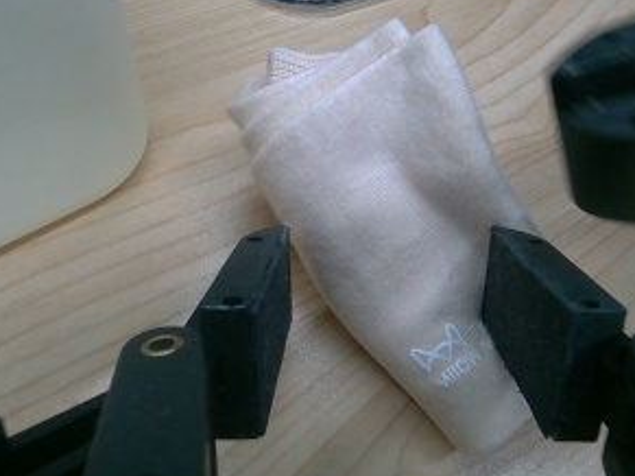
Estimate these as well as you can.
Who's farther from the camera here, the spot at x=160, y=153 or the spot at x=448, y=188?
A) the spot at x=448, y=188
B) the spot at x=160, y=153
B

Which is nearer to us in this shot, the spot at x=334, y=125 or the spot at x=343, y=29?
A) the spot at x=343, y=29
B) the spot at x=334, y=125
B

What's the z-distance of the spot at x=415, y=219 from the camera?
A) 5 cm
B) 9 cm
B

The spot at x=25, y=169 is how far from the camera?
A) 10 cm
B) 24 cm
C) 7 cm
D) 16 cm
A

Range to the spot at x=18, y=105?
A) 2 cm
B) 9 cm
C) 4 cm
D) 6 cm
B

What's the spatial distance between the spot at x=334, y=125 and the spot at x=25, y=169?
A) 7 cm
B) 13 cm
A

